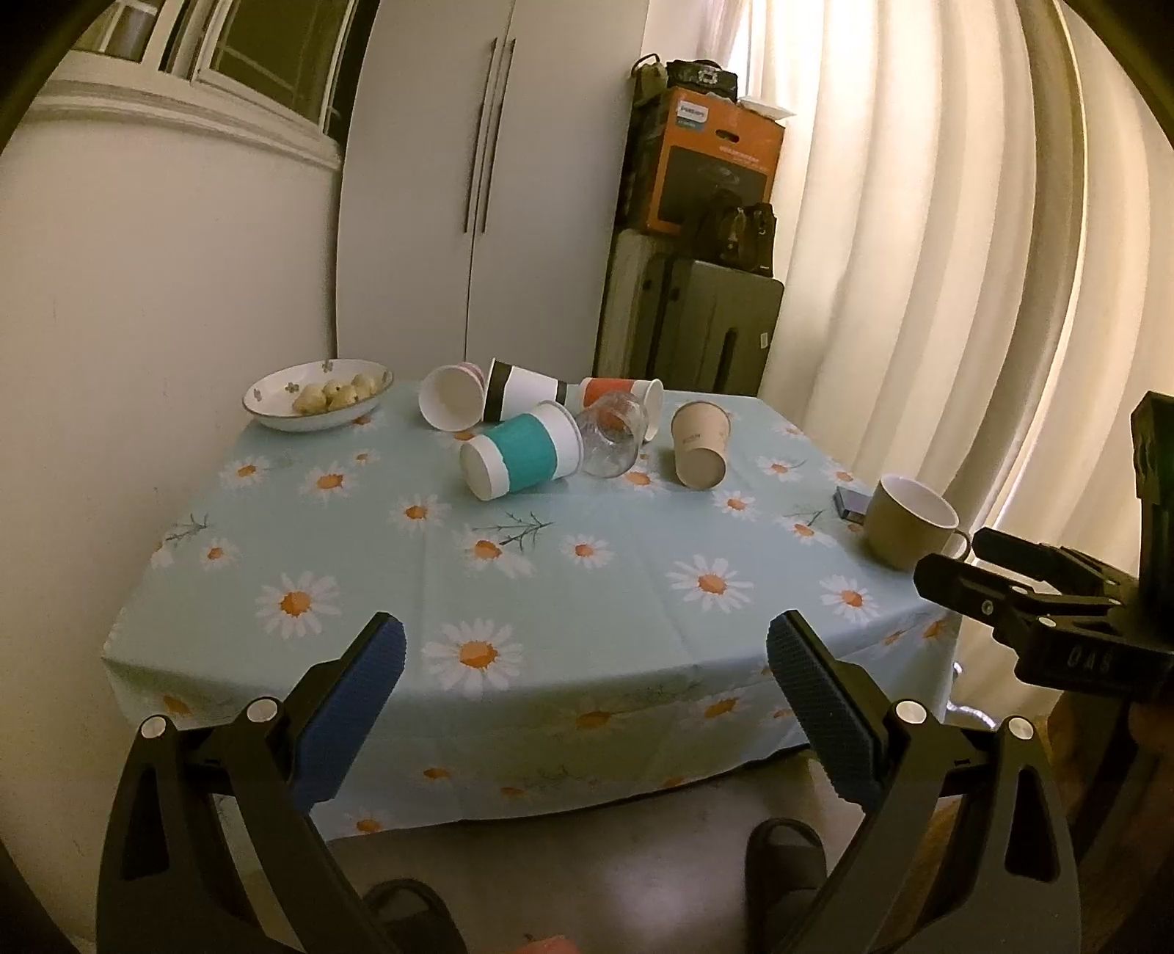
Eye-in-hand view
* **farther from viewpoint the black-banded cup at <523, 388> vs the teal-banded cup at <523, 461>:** The black-banded cup
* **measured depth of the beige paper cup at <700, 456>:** 44.0 centimetres
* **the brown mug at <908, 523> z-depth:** 34.8 centimetres
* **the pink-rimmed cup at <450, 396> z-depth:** 48.2 centimetres
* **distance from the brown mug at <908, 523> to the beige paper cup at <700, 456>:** 22.0 centimetres
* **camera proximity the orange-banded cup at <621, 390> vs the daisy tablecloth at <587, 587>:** The daisy tablecloth
